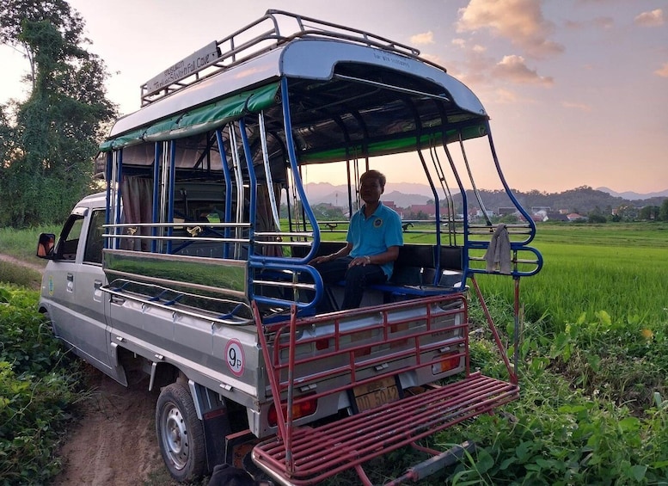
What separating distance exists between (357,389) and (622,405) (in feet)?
9.21

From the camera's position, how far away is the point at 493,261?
3.80m

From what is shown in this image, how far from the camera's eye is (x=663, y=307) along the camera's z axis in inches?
249

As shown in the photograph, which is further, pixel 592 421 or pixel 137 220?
pixel 137 220

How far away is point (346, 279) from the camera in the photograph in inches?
164

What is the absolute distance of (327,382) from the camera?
2.99 m

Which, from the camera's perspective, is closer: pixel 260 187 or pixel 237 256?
pixel 237 256

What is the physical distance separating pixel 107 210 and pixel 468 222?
3282 millimetres

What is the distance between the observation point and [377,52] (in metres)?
3.21

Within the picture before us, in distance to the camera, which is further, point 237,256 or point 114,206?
point 114,206

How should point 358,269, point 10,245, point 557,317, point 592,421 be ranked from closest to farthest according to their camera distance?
1. point 592,421
2. point 358,269
3. point 557,317
4. point 10,245

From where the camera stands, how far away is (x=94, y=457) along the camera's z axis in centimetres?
396

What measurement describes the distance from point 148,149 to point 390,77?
242cm

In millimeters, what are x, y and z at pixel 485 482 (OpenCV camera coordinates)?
(859, 1356, 2855)

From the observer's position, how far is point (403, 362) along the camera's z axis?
3426mm

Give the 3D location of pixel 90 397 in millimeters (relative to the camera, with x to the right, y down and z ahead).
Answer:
(-2383, 1516, 4930)

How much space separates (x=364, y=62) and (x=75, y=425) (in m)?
3.94

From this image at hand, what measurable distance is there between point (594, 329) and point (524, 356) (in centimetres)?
93

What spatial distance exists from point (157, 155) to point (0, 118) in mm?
25650

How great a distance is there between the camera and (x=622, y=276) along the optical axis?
906 cm

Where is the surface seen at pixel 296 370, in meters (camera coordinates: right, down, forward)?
(-0.21, 0.72, 2.85)

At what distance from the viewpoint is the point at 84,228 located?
200 inches

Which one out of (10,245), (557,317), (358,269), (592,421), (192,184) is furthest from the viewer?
(10,245)
